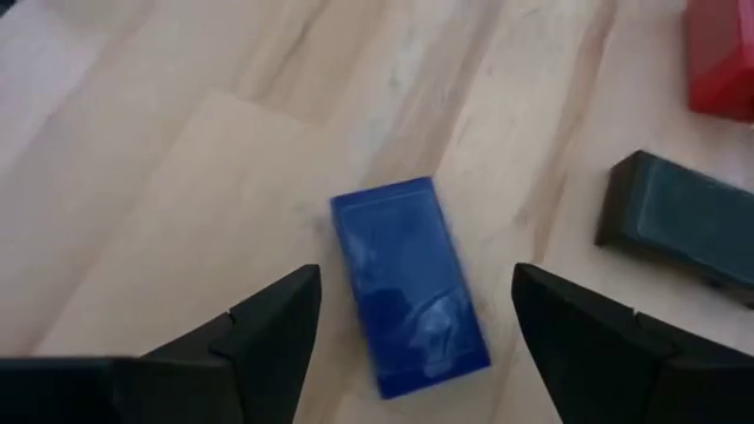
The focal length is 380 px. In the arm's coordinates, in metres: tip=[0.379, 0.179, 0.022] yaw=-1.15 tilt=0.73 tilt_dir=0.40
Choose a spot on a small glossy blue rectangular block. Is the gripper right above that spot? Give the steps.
Small glossy blue rectangular block: pixel (410, 286)
Where the gripper would land: (415, 277)
Error right in the image ~ -0.001 m
Error up in the image ~ -0.003 m
Image right, in the arm's axes = (cos(yaw), sin(yaw)) = (cos(-1.15), sin(-1.15)) = (0.408, -0.913)
Image up, in the arm's axes = (-sin(yaw), cos(yaw)) = (0.913, 0.408)
Move = error right * image right + error up * image up = -0.001 * (0.408, -0.913) + (-0.003) * (0.913, 0.408) = (-0.003, 0.000) m
Goal = tip + move = (0.379, 0.179) + (-0.003, 0.000) = (0.376, 0.179) m
Distance to move = sqrt((-0.003)**2 + 0.000**2) = 0.003 m
Lined up (within 0.02 m)? 0.003 < 0.02, so yes
